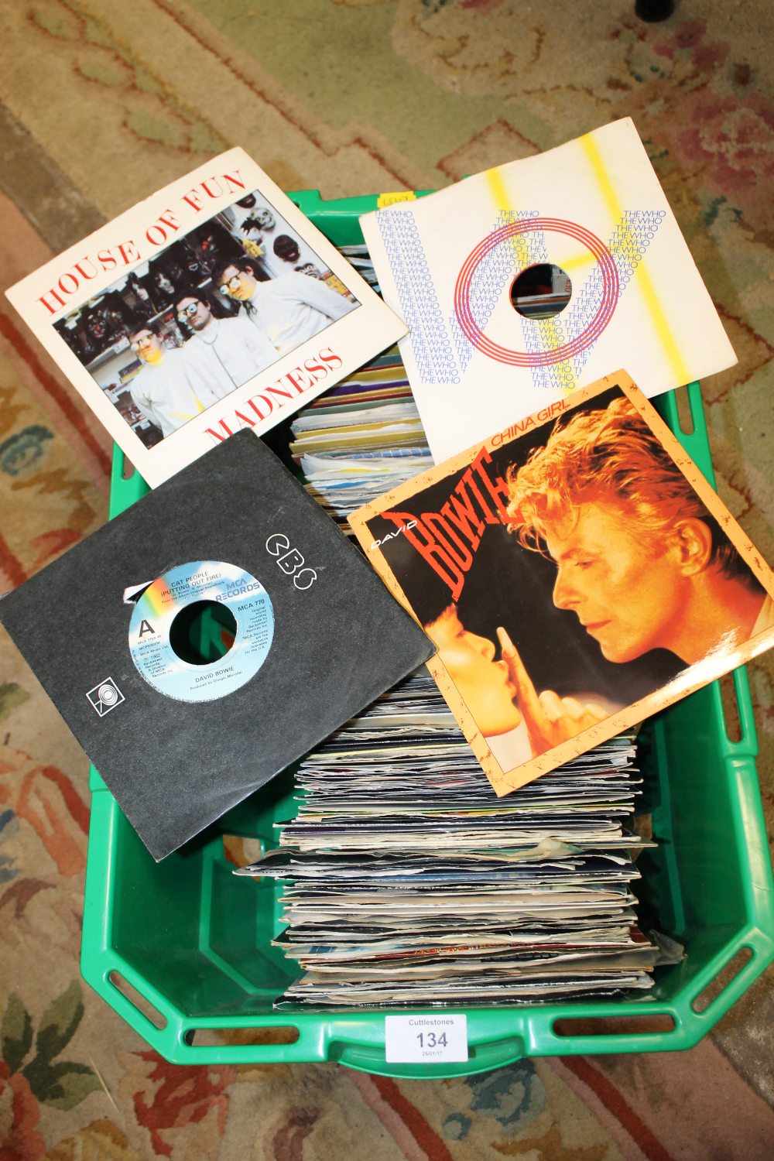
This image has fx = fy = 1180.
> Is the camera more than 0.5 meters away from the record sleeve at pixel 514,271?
Yes
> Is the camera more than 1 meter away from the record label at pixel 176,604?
No
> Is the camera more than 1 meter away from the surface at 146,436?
No
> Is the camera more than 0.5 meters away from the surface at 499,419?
Yes
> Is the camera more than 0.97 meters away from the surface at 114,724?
No
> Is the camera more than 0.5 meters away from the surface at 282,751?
Yes
